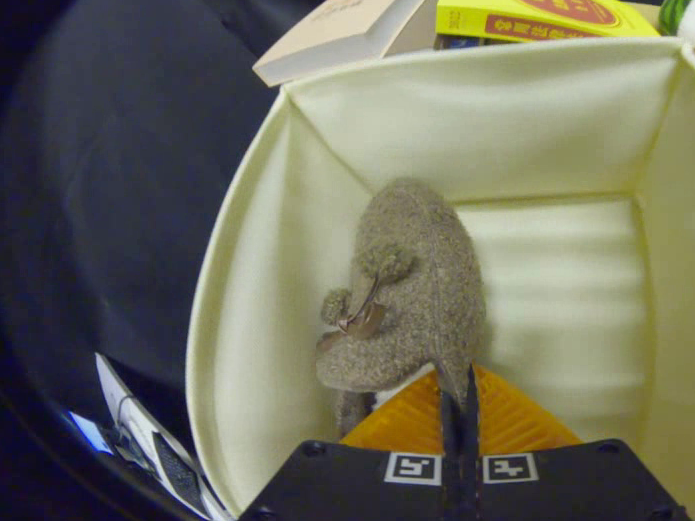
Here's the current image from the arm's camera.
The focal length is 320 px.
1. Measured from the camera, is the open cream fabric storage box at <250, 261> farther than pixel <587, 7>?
nope
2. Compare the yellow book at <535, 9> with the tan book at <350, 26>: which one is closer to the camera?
the yellow book
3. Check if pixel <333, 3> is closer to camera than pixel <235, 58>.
yep
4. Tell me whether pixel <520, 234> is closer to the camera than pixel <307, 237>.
nope
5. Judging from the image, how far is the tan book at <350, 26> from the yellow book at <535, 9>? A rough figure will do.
19cm
